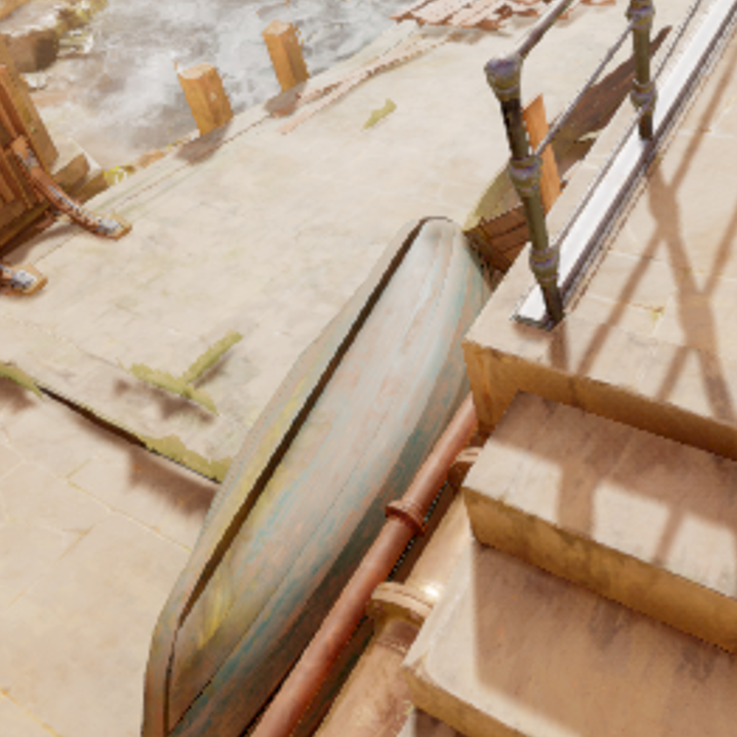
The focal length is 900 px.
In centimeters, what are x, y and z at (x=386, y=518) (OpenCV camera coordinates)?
(11, 87, 582)

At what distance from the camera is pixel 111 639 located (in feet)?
21.2

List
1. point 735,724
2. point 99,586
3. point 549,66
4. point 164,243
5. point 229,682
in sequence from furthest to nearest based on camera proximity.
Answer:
point 549,66 > point 164,243 > point 99,586 > point 229,682 > point 735,724

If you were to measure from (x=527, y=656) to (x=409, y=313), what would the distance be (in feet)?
13.9

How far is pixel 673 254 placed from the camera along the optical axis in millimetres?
3214

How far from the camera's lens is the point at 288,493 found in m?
5.81

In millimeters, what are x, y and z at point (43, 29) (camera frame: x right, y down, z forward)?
(-7450, -7760, 19352)

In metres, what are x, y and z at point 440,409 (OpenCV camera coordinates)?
(0.48, 0.23, 6.34)

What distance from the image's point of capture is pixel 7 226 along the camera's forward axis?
10656mm

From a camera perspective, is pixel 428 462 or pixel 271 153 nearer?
pixel 428 462

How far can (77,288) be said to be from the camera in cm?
970

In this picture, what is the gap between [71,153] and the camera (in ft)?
37.0

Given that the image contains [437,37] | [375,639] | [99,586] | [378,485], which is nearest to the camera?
[375,639]

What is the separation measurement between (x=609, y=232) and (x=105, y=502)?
526cm

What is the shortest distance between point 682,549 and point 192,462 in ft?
16.9

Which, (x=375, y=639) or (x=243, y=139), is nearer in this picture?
(x=375, y=639)

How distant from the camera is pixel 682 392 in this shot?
2.82 metres

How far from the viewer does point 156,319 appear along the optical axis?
911 centimetres

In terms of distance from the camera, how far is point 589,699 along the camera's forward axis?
2767mm

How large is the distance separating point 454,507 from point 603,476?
95.7 inches

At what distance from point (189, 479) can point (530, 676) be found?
5019mm

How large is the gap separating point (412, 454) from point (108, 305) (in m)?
4.64
